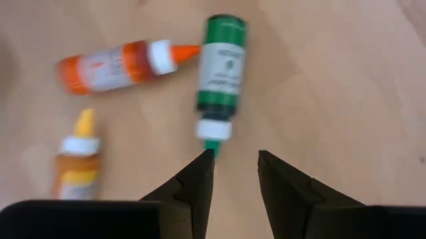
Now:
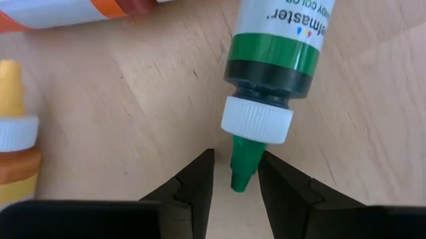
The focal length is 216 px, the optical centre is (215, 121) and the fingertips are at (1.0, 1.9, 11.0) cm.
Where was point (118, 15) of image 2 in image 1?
[141, 82]
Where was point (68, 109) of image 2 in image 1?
[116, 133]
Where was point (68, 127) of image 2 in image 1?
[116, 144]
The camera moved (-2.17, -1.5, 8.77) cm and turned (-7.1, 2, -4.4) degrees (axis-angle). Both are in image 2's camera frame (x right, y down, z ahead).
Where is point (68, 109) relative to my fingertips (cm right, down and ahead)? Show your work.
Same point in image 1: (116, 133)
Lens distortion: small
Without the rotation = (116, 133) rotated by (7.1, -2, 4.4) degrees = (107, 98)
Shift in x = 107 - 68 = 39 px
Pixels from centre = 107 - 215 = -108 px
Depth = (focal length * move right - pixels from centre * move ahead) / shift = (216 * (-2.17) - (-108) * 8.77) / 39 = (-468.72 - (-947.16)) / 39 = 478.44 / 39 = 12.3 cm
Right of the camera = (x - centre x) * depth / focal length = (68 - 215) * 12.3 / 216 = -8.4 cm
Down from the camera = (y - centre y) * depth / focal length = (109 - 121) * 12.3 / 216 = -0.7 cm
From the fingertips = (right, down, depth) - fingertips = (-8.4, -0.7, 12.3) - (1.0, 1.9, 11.0) = (-9.4, -2.6, 1.3) cm
If I closed now, would that point be between the fingertips? no
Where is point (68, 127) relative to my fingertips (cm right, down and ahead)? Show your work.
Same point in image 1: (116, 144)
Lens distortion: small
Without the rotation = (116, 144) rotated by (7.1, -2, 4.4) degrees = (107, 109)
Shift in x = 107 - 68 = 39 px
Pixels from centre = 107 - 215 = -108 px
Depth = (focal length * move right - pixels from centre * move ahead) / shift = (216 * (-2.17) - (-108) * 8.77) / 39 = (-468.72 - (-947.16)) / 39 = 478.44 / 39 = 12.3 cm
Right of the camera = (x - centre x) * depth / focal length = (68 - 215) * 12.3 / 216 = -8.4 cm
Down from the camera = (y - centre y) * depth / focal length = (127 - 121) * 12.3 / 216 = 0.3 cm
From the fingertips = (right, down, depth) - fingertips = (-8.4, 0.3, 12.3) - (1.0, 1.9, 11.0) = (-9.4, -1.6, 1.3) cm
If I closed now, would that point be between the fingertips? no
